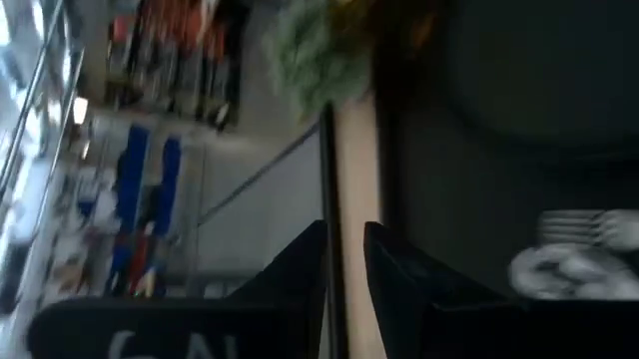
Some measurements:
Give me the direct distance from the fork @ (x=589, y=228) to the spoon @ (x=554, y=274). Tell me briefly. The fork @ (x=589, y=228) and the spoon @ (x=554, y=274) are 40 millimetres apart.
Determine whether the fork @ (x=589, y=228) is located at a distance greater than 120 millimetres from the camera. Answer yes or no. yes
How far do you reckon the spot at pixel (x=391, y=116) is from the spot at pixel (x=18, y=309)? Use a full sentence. distance from the spot at pixel (x=391, y=116) to the spot at pixel (x=18, y=309) is roughly 3873 millimetres
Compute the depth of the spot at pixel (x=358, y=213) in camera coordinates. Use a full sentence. In camera coordinates, the spot at pixel (x=358, y=213) has a depth of 455 millimetres.
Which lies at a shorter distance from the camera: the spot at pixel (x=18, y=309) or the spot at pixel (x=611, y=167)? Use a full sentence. Of the spot at pixel (x=18, y=309) and the spot at pixel (x=611, y=167), nearest the camera position is the spot at pixel (x=611, y=167).
